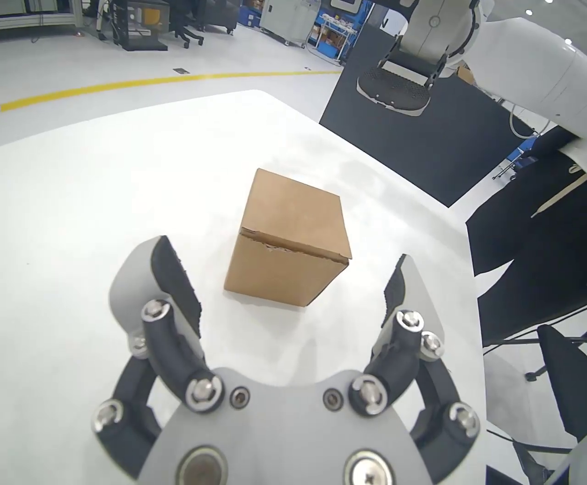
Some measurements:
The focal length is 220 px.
farther one between the spot at pixel <122, 204> and the carton @ <294, 239>: the spot at pixel <122, 204>
farther from camera (the spot at pixel <104, 395> vs the spot at pixel <87, 316>): the spot at pixel <87, 316>
camera proximity the spot at pixel <468, 296> vs the spot at pixel <356, 169>: the spot at pixel <468, 296>
point-to-point distance the carton @ <294, 239>–the spot at pixel <104, 395>: 16.6 centimeters
